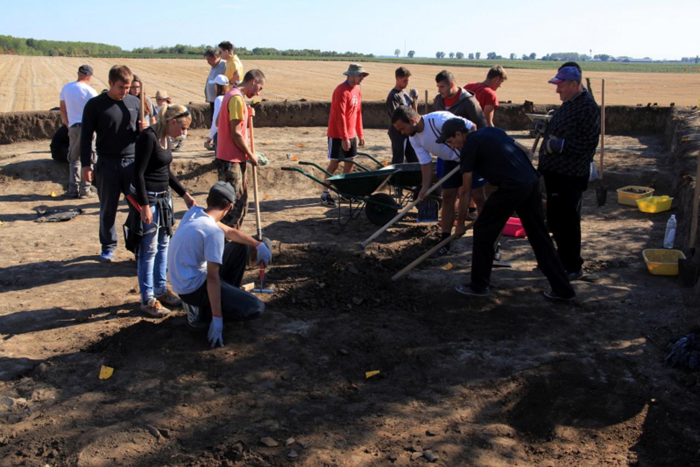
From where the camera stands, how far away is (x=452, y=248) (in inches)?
274

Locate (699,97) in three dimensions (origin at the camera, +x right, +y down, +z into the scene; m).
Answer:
(12.61, -4.92, 22.48)

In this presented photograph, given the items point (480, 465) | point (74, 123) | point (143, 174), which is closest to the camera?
point (480, 465)

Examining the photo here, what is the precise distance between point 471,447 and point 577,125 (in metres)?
3.37

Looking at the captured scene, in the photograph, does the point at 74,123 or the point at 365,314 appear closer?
the point at 365,314

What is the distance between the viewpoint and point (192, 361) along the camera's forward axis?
14.5ft

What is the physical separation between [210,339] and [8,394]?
1.33m

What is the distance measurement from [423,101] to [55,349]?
17996 mm

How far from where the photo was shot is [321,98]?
20078 mm

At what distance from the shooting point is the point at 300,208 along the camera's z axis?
29.2ft

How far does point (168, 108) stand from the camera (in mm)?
5086

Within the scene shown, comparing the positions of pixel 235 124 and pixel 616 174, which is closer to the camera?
pixel 235 124

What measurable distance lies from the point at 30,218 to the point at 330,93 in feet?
51.0

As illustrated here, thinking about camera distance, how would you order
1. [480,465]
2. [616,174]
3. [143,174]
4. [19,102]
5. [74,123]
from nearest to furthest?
[480,465] < [143,174] < [74,123] < [616,174] < [19,102]

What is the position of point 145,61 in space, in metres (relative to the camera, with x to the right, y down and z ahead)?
(-14.36, -12.09, 43.84)

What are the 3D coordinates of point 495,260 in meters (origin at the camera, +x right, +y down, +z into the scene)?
(1.50, 0.28, 6.45)

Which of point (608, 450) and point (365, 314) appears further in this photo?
point (365, 314)

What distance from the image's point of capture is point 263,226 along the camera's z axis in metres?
7.87

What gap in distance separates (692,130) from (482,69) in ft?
127

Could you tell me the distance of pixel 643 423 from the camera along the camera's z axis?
3.77 meters

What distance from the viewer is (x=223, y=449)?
3.38m

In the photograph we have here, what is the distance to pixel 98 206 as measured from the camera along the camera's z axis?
8.84 metres

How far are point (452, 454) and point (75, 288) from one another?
156 inches
